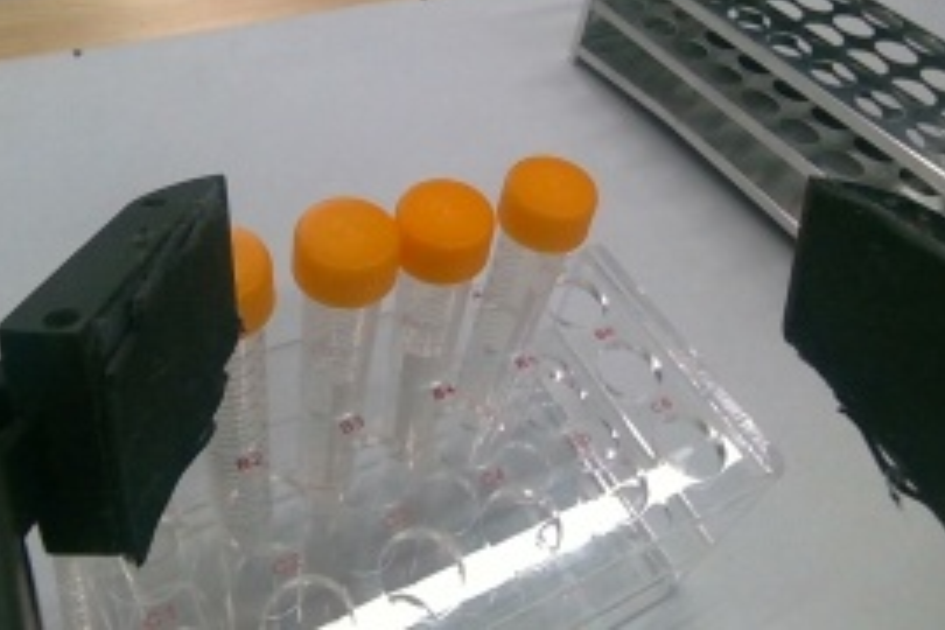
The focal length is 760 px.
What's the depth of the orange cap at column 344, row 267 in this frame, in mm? 142
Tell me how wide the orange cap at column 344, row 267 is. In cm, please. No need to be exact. 2
